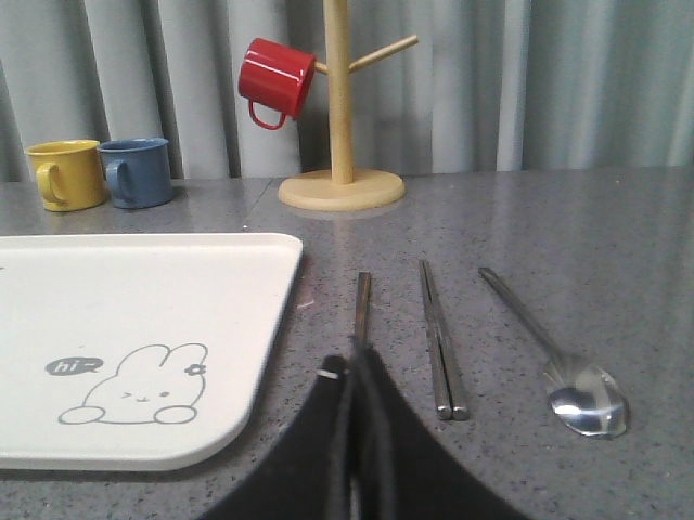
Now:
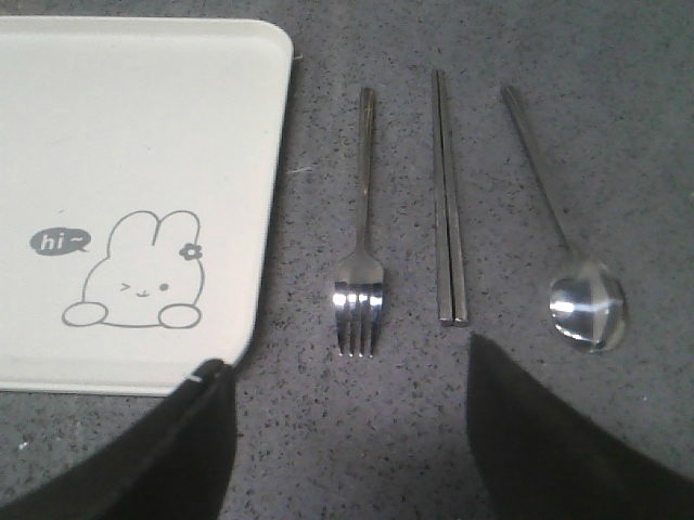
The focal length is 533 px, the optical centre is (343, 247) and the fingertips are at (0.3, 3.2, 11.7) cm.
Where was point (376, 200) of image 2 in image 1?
[373, 335]
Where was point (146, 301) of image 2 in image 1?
[145, 404]
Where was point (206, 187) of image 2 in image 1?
[217, 329]
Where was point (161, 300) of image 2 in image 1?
[159, 403]
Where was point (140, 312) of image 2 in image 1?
[137, 412]
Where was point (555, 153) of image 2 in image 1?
[533, 305]
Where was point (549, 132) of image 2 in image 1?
[525, 293]
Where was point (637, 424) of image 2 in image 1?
[664, 496]
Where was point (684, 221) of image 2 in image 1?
[664, 343]
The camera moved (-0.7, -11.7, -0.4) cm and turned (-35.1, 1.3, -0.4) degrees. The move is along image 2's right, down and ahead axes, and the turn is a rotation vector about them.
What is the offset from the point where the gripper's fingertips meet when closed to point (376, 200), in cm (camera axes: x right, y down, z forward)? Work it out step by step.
Same point in image 1: (373, 335)
Lens distortion: small
With the camera's turn undone = (373, 335) rotated by (35.1, -1.3, 0.4) degrees = (363, -10)
Disparity in y = -10 - 200 = -210 px
Pixels from centre = -10 - 247 = -257 px
Depth = (focal length * move down - pixels from centre * move ahead) / disparity = (533 * (-11.7) - (-257) * (-0.4)) / (-210) = (-6236.1 - 102.8) / (-210) = -6338.9 / (-210) = 30.2 cm
Right of the camera = (x - centre x) * depth / focal length = (376 - 343) * 30.2 / 533 = 1.9 cm
Down from the camera = (y - centre y) * depth / focal length = (200 - 247) * 30.2 / 533 = -2.7 cm
From the fingertips = (right, down, depth) - fingertips = (1.9, -2.7, 30.2) - (0.3, 3.2, 11.7) = (1.6, -5.9, 18.5) cm
Between the fingers? no
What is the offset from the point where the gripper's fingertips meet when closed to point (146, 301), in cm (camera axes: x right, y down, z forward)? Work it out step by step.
Same point in image 1: (145, 404)
Lens distortion: small
With the camera's turn undone = (145, 404) rotated by (35.1, -1.3, 0.4) degrees = (128, 65)
Disparity in y = 65 - 301 = -236 px
Pixels from centre = 65 - 247 = -182 px
Depth = (focal length * move down - pixels from centre * move ahead) / disparity = (533 * (-11.7) - (-182) * (-0.4)) / (-236) = (-6236.1 - 72.8) / (-236) = -6308.9 / (-236) = 26.7 cm
Right of the camera = (x - centre x) * depth / focal length = (146 - 343) * 26.7 / 533 = -9.9 cm
Down from the camera = (y - centre y) * depth / focal length = (301 - 247) * 26.7 / 533 = 2.7 cm
From the fingertips = (right, down, depth) - fingertips = (-9.9, 2.7, 26.7) - (0.3, 3.2, 11.7) = (-10.2, -0.5, 15.0) cm
Between the fingers? no
